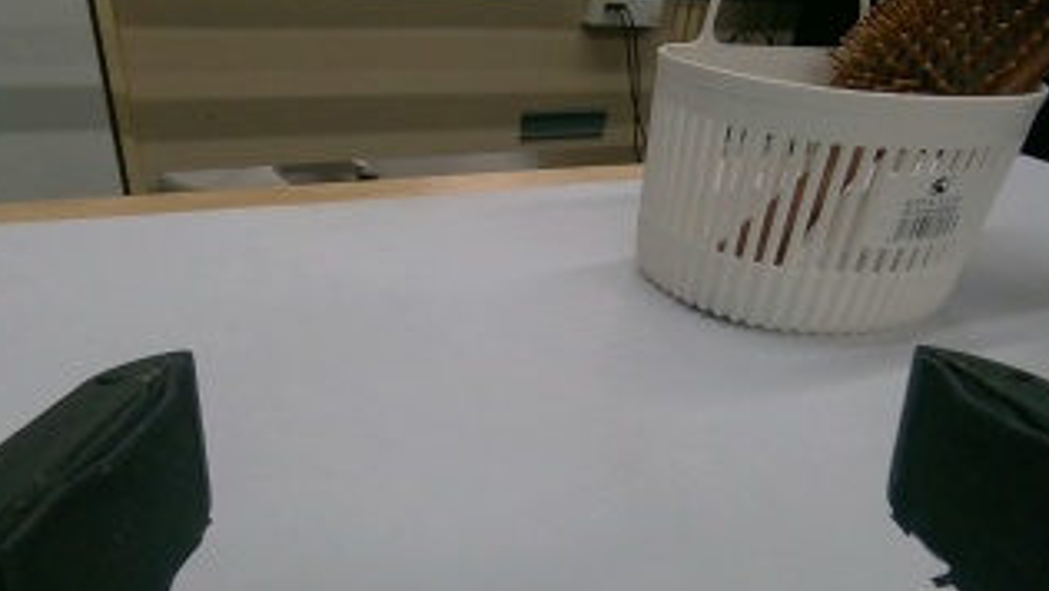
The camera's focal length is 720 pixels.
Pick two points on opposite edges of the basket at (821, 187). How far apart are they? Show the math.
Real span ~ 14.7 cm
Opposite edges: (658, 79), (965, 251)
Span in pixels = sqrt((965 - 658)**2 + (251 - 79)**2) = 352 px
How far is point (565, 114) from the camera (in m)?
1.603
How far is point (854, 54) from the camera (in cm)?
32.8
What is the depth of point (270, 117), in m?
1.376
